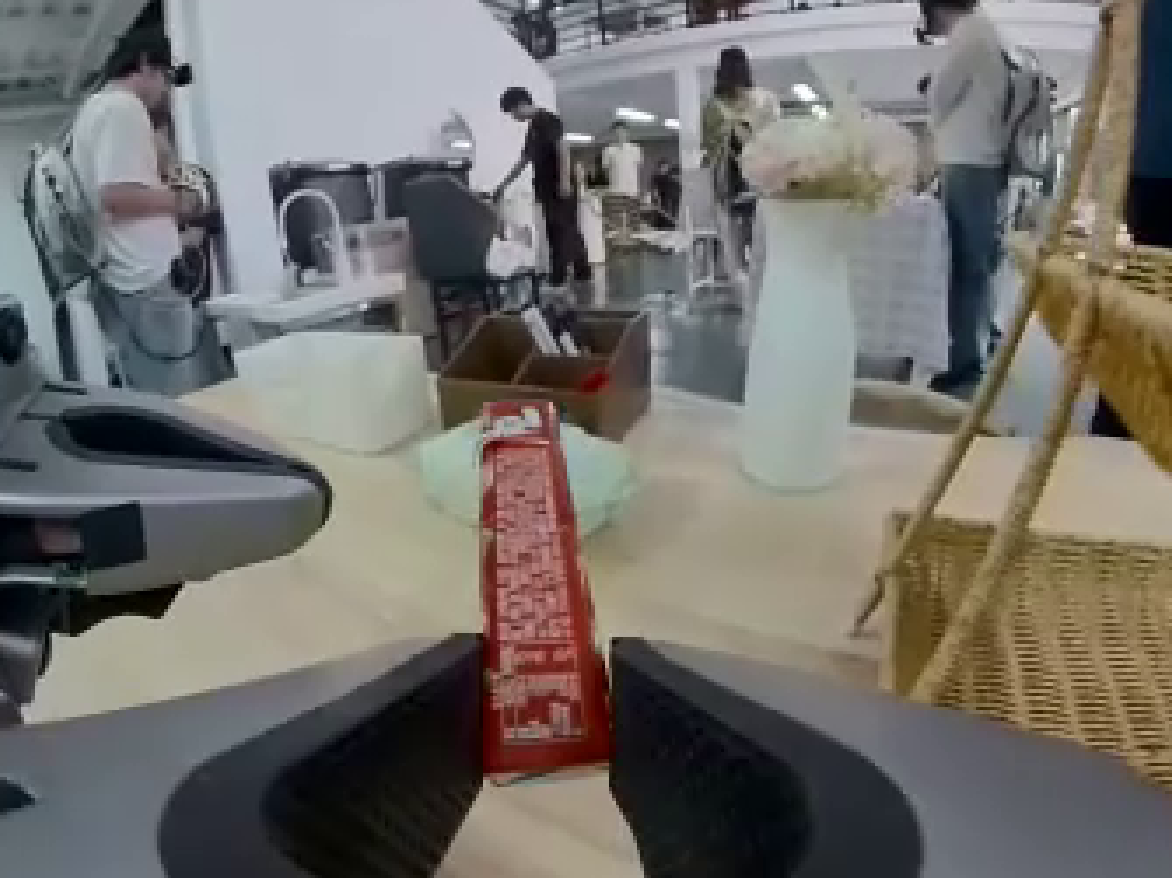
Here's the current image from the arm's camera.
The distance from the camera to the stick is five inches.
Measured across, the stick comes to one inch.
